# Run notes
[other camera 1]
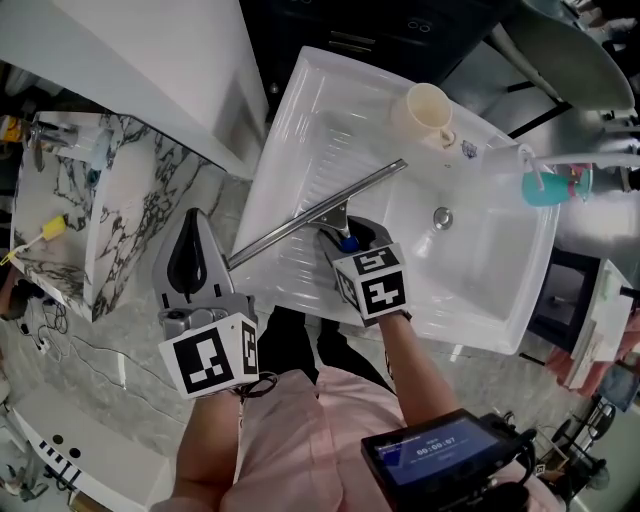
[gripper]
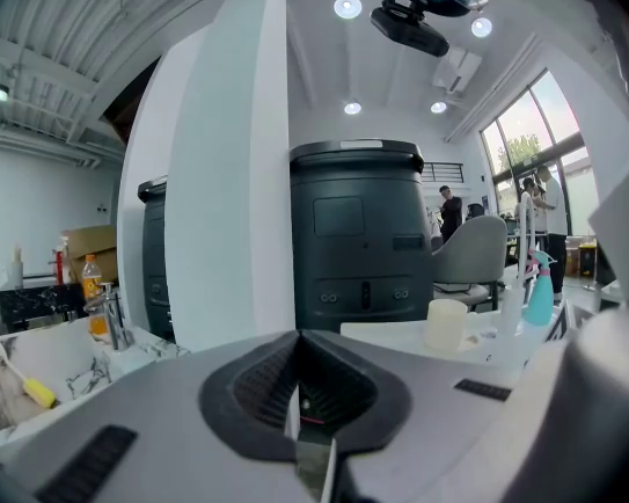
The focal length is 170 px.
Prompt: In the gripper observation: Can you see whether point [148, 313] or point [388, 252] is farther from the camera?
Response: point [148, 313]

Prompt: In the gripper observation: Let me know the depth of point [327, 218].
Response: 0.531 m

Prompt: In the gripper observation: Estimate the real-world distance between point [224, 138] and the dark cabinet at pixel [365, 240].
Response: 0.445 m

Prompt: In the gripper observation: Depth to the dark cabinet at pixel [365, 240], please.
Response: 0.522 m

